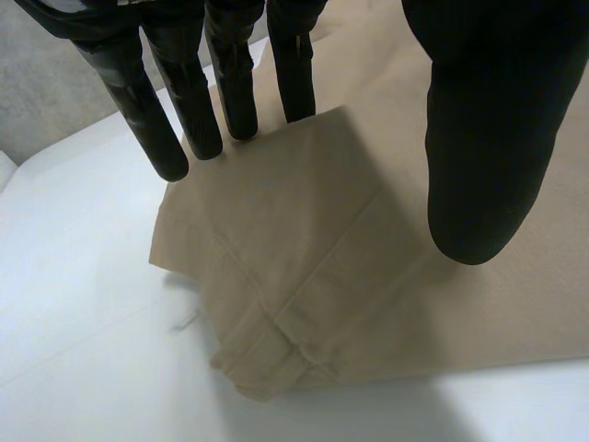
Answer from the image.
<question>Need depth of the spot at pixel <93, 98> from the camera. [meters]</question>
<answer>~0.626 meters</answer>
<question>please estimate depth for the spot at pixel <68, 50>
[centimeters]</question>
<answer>~57.9 centimeters</answer>
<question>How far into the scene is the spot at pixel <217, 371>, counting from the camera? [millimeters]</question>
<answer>~175 millimeters</answer>
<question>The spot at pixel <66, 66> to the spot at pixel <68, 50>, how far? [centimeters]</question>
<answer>~2.6 centimeters</answer>
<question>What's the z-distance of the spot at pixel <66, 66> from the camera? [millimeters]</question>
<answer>~589 millimeters</answer>
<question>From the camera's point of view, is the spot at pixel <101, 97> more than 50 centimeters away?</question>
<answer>yes</answer>
